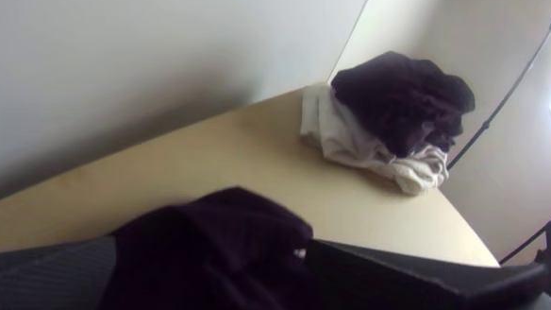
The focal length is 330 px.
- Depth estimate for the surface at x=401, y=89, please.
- 547 mm
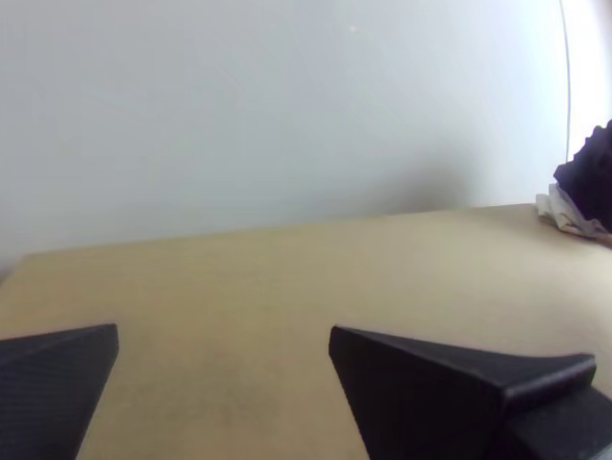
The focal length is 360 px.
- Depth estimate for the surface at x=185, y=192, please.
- 617 mm
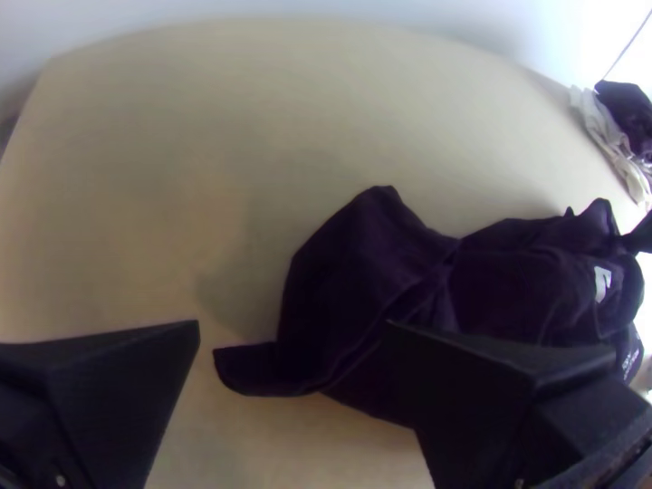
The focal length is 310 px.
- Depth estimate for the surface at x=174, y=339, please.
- 82 mm
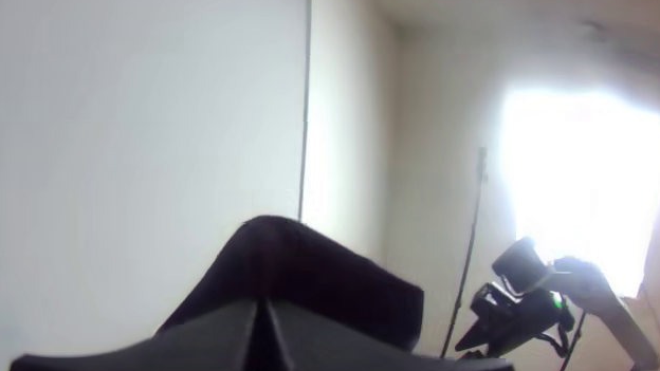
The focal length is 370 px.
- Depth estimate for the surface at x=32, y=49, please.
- 400 mm
